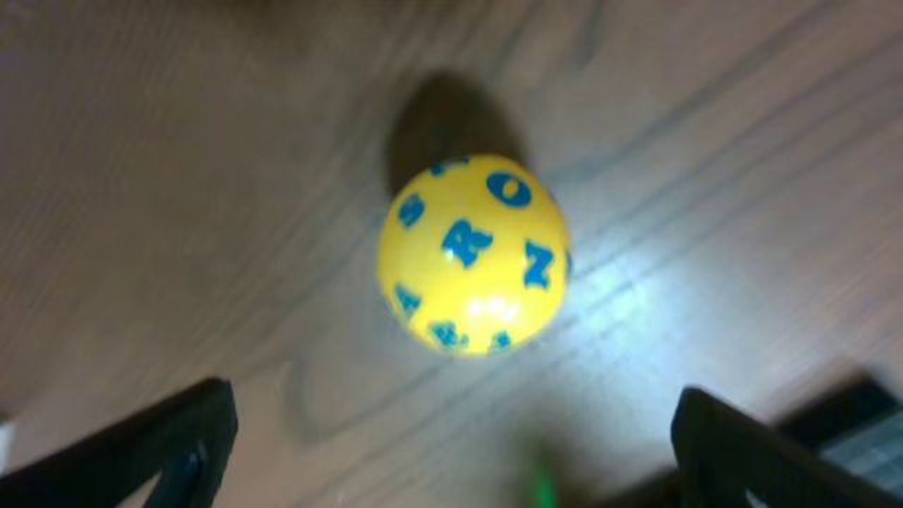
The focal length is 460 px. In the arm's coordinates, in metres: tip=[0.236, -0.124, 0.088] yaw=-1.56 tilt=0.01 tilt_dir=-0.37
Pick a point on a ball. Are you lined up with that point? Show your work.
Ball: at (474, 239)
Going straight down, the gripper lands at: (447, 316)
Gap right in the image ≈ 0.007 m
Gap up in the image ≈ 0.022 m
Image right, in the arm's axes = (cos(yaw), sin(yaw)) = (cos(-1.56), sin(-1.56)) = (0.011, -1.000)
Image up, in the arm's axes = (-sin(yaw), cos(yaw)) = (1.000, 0.011)
Move = gap right × image right + gap up × image up = 0.007 × (0.011, -1.000) + 0.022 × (1.000, 0.011) = (0.022, -0.007) m
New position = tip + move = (0.236, -0.124) + (0.022, -0.007) = (0.258, -0.131) m
Length of the move = √(0.022² + (-0.007)²) = 0.023 m
Lined up (within 0.02 m)? 0.023 ≥ 0.02, so no
